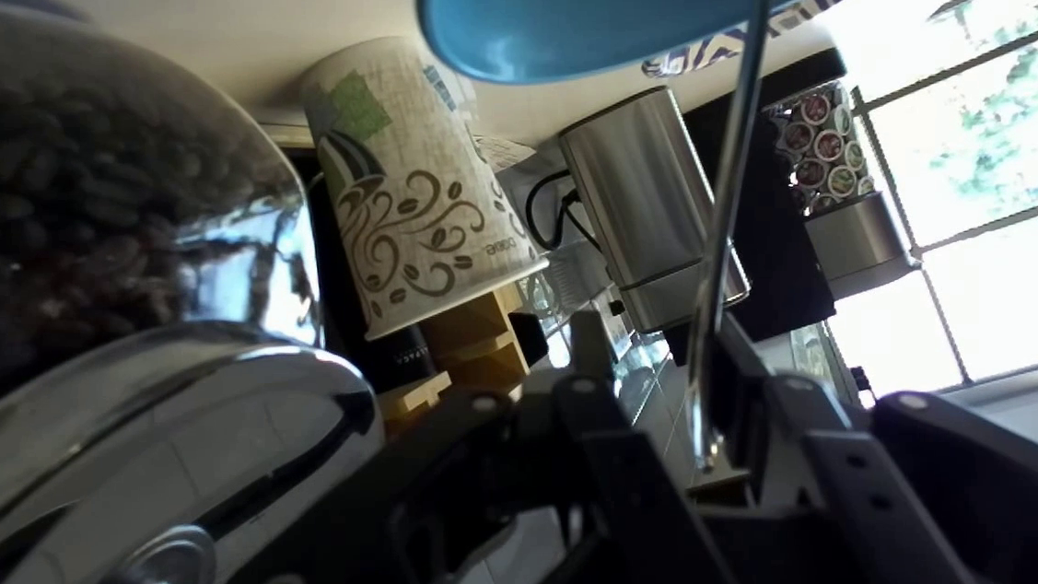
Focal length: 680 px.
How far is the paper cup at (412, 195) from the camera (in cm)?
27.6
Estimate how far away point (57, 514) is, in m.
0.100
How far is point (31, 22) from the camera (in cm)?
14.7
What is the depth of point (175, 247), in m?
0.135
